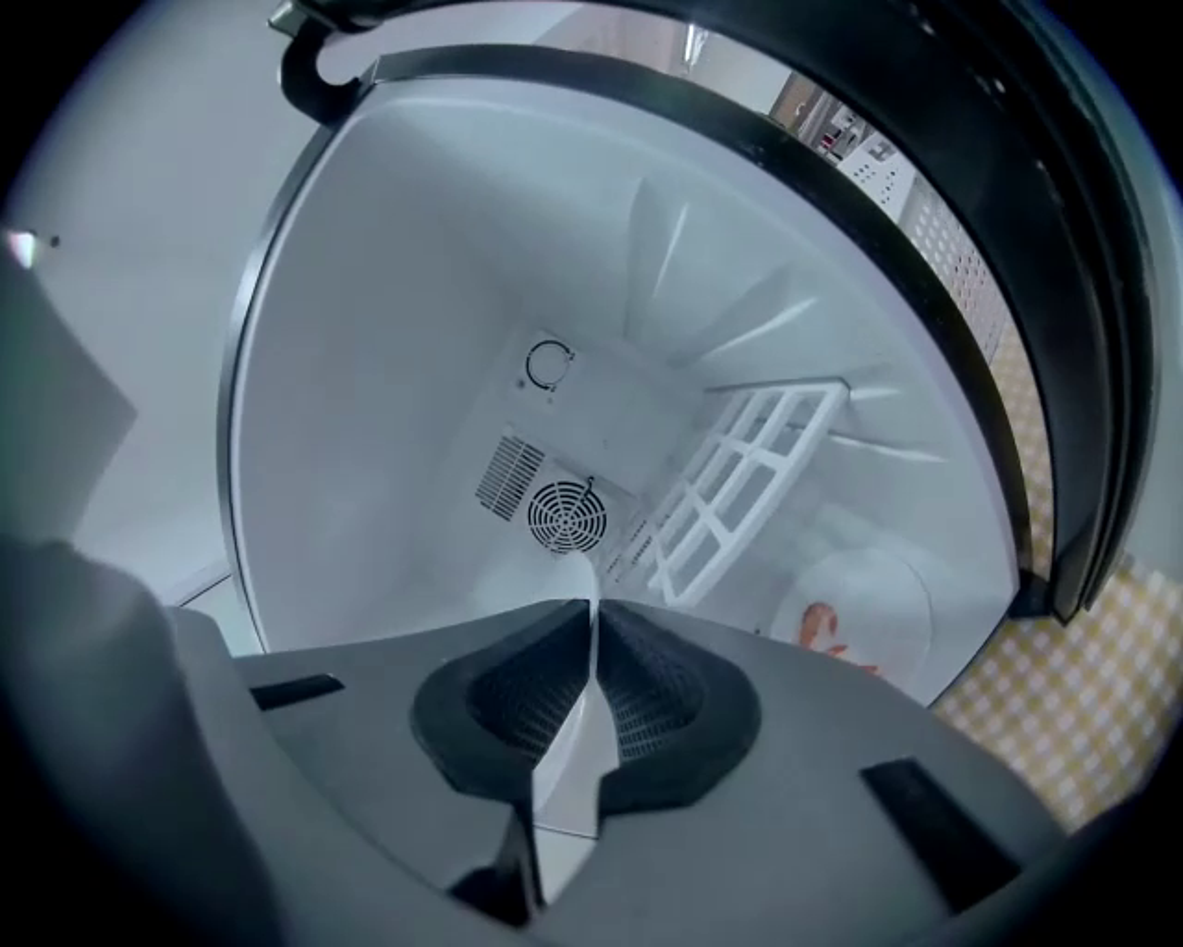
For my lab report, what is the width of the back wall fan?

8.3 centimeters

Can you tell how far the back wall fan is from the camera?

27.8 centimeters

